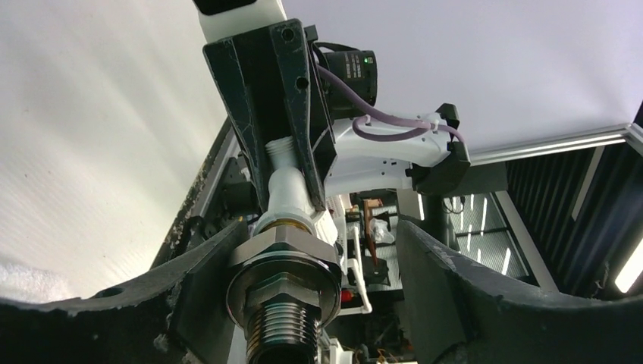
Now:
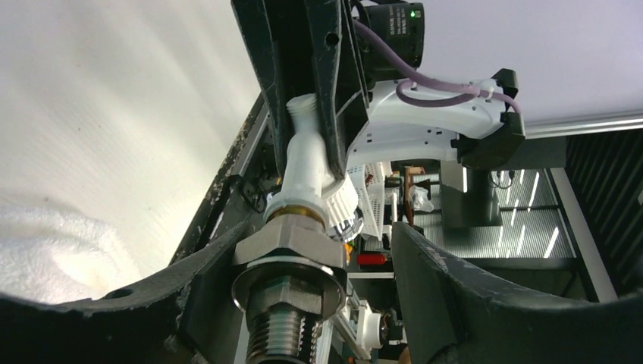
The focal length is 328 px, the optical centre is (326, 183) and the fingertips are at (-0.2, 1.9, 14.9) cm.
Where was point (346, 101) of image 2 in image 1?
[318, 138]
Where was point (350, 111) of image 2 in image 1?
[319, 148]
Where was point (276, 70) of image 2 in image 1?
[250, 112]
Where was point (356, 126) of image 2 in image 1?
[325, 160]
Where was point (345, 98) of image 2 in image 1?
[316, 135]
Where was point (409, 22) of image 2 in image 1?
[363, 67]
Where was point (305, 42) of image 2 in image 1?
[276, 86]
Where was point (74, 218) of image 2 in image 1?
[20, 271]
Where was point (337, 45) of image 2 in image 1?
[307, 88]
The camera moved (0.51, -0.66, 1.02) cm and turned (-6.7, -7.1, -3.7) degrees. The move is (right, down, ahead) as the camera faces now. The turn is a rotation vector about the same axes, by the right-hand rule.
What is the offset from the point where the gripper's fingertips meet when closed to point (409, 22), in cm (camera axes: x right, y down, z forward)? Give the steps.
In image 1: (363, 67)
Lens distortion: small
Without the rotation = (363, 67) rotated by (6.7, 7.1, 3.7) degrees = (417, 23)
Disparity in x = 417 - 409 = 8 px, too small to triangulate
Depth: about 27.5 cm
Right of the camera = (x - centre x) * depth / focal length = (409 - 326) * 27.5 / 328 = 7.0 cm
Down from the camera = (y - centre y) * depth / focal length = (22 - 183) * 27.5 / 328 = -13.5 cm
From the fingertips = (right, down, depth) - fingertips = (7.0, -13.5, 27.5) - (-0.2, 1.9, 14.9) = (7.2, -15.4, 12.6) cm
Between the fingers? no
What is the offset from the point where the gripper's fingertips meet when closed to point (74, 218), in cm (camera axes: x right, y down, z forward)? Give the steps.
In image 1: (20, 271)
Lens distortion: small
Without the rotation = (20, 271) rotated by (6.7, 7.1, 3.7) degrees = (90, 208)
Disparity in x = 90 - 74 = 16 px
Pixels from centre = 90 - 326 = -236 px
Depth = (focal length * move right - pixels from centre * move ahead) / disparity = (328 * 0.51 - (-236) * 1.02) / 16 = (167.28 - (-240.72)) / 16 = 408 / 16 = 25.5 cm
Right of the camera: about -19.9 cm
Down from the camera: about 2.8 cm
From the fingertips = (right, down, depth) - fingertips = (-19.9, 2.8, 25.5) - (-0.2, 1.9, 14.9) = (-19.7, 0.9, 10.6) cm
Between the fingers? no
